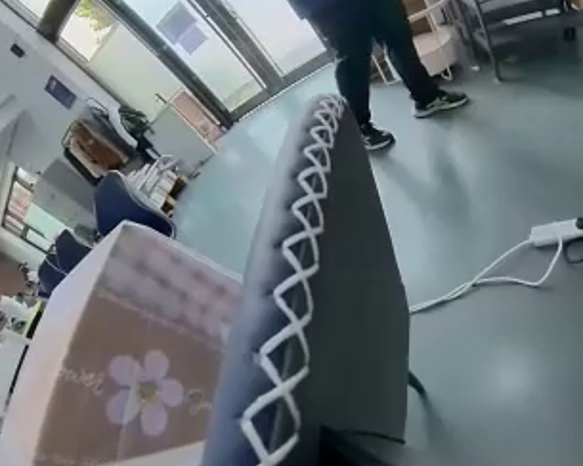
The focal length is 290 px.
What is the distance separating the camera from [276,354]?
2.64 inches

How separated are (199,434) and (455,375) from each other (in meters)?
0.700

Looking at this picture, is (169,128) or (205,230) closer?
(205,230)

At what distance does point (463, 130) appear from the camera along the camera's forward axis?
1.287m

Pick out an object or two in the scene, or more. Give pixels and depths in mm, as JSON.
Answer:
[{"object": "table", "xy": [125, 365], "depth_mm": 499}]

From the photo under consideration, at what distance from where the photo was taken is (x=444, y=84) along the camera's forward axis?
5.373 ft

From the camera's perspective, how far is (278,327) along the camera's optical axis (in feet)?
0.230

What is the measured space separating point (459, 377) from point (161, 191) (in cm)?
332.2

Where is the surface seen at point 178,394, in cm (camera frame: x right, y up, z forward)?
(-26.3, -35.8, 56.5)

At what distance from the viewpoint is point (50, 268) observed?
2.576 m

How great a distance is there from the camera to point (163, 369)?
564 millimetres

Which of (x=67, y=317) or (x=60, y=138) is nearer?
(x=67, y=317)

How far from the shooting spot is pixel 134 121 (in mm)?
3215

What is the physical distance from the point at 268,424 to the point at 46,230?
772.1 cm

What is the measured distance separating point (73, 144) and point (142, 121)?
0.983 m

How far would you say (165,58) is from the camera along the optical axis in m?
3.146

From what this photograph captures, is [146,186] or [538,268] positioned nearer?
[538,268]

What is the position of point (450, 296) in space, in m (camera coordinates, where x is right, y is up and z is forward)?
(0.504, -0.188, 0.824)
